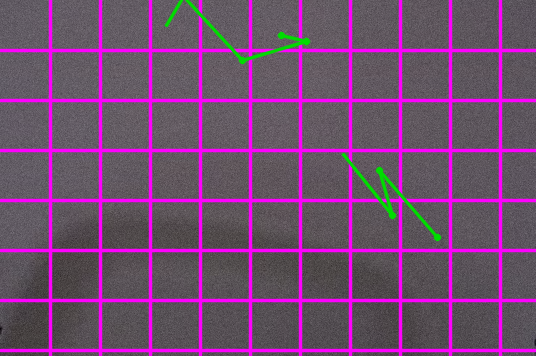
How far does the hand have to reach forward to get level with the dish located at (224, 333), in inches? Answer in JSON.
{"answer_in": 5.2}

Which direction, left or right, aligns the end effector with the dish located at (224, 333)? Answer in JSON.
{"answer": "left"}

